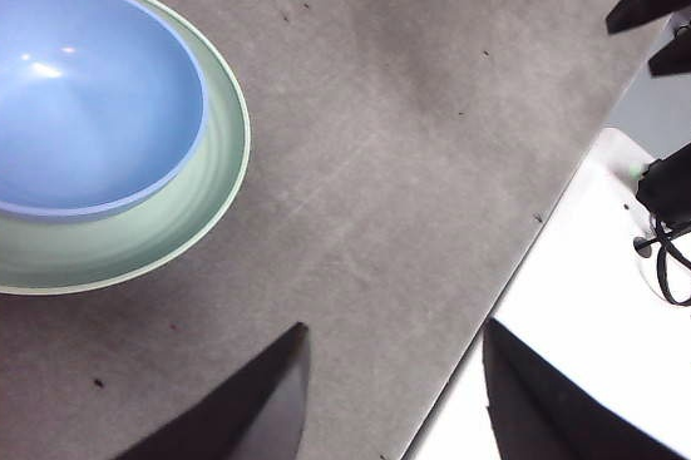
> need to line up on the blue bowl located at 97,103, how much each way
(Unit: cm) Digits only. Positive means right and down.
(-17.3, -0.9)
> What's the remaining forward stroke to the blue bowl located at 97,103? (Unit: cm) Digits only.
22.2
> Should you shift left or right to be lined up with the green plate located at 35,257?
left
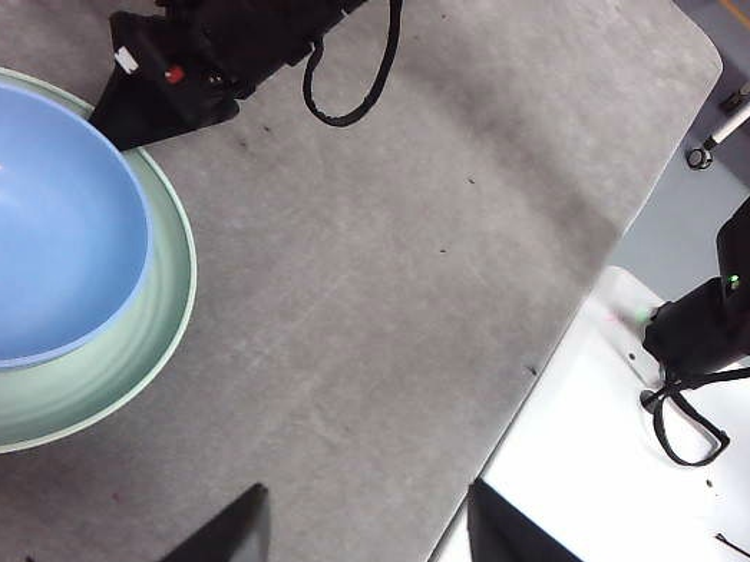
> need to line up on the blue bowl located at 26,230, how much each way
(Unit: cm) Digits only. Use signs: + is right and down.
(-17.3, -1.0)
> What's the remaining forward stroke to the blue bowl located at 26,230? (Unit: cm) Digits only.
22.3
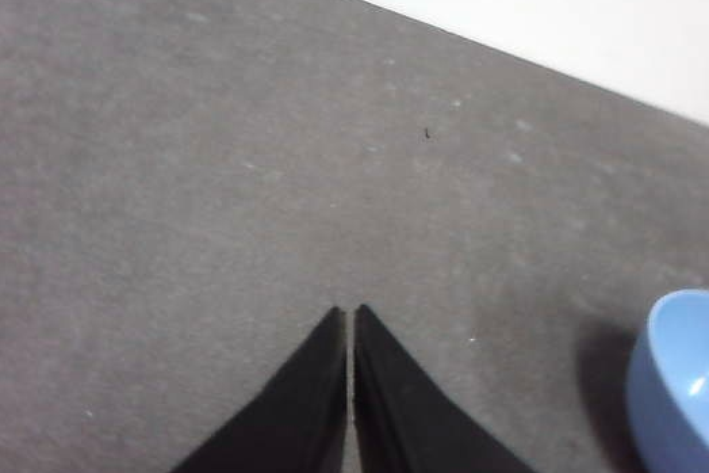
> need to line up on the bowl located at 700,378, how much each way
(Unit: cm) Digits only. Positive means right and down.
(+17.4, +13.2)
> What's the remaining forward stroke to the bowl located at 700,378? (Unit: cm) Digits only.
14.9
